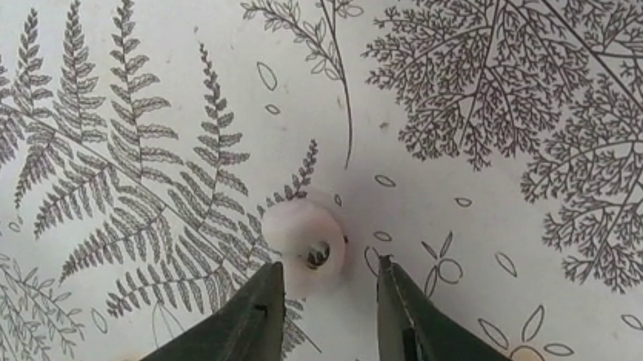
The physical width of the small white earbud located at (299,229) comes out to 2.0 centimeters.
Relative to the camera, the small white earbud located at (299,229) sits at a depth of 17.1 centimeters.
